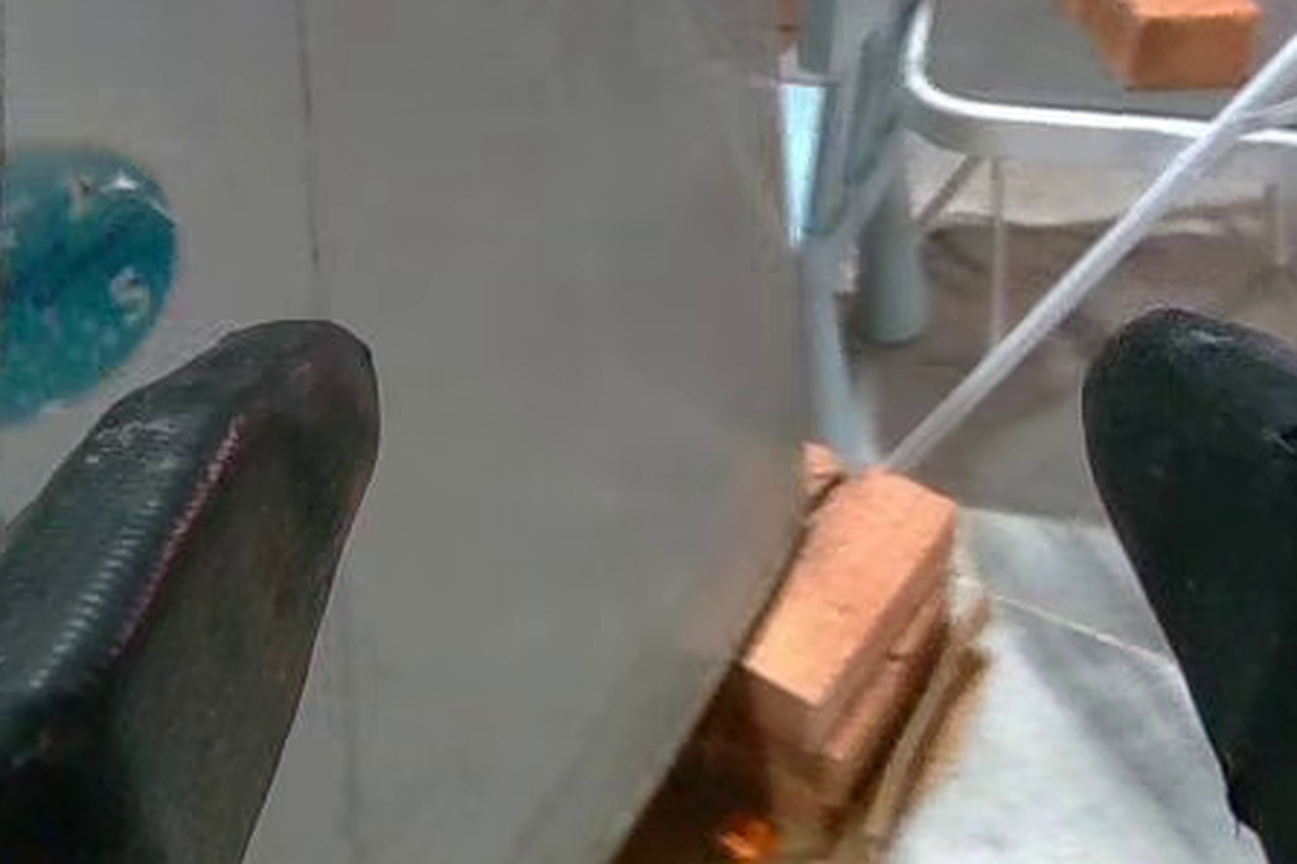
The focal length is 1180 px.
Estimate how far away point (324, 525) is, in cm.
9.1
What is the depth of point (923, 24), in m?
1.01
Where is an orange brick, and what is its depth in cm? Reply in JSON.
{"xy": [1170, 21], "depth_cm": 87.4}
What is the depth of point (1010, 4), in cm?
102.3
